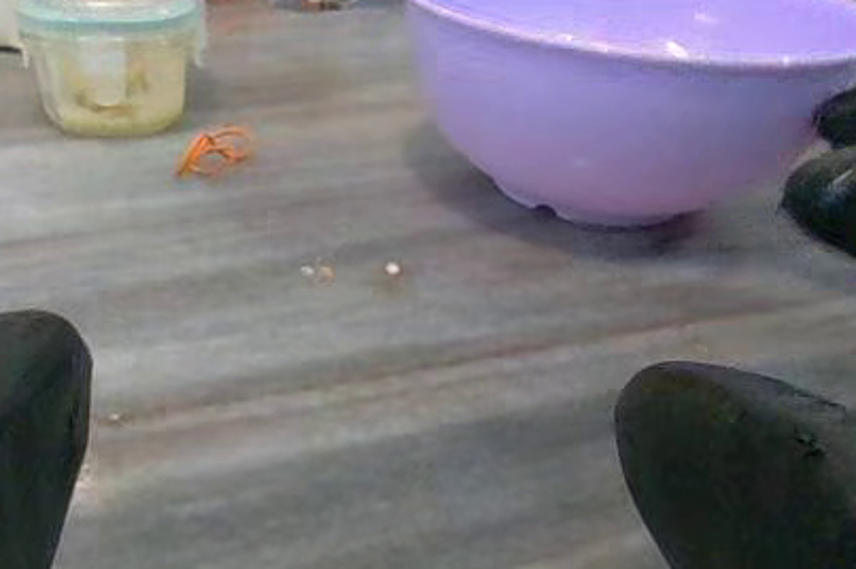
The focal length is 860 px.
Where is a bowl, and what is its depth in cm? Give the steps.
Position in the image: (621, 88)
Edge pixels: (422, 79), (821, 102)
Size in pixels = √((821 - 422)² + (102 - 79)²) = 400 px
Physical size ≈ 10.7 cm
Depth = focal length · physical size / size in pixels = 860 · 10.7 / 400 = 23.0 cm
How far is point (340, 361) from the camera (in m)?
0.213
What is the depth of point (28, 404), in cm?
8.0
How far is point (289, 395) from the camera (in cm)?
20.2
